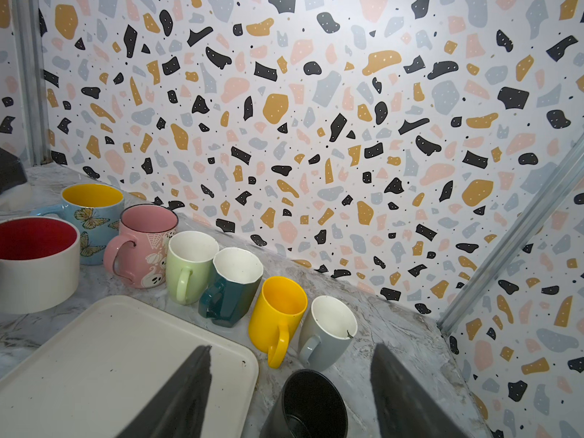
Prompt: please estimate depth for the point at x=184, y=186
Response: 0.672 m

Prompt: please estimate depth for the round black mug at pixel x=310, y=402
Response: 0.321 m

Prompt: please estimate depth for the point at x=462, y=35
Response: 0.477 m

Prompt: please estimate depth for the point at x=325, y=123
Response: 0.567 m

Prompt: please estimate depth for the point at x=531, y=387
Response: 0.467 m

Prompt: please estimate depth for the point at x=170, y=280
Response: 0.416 m

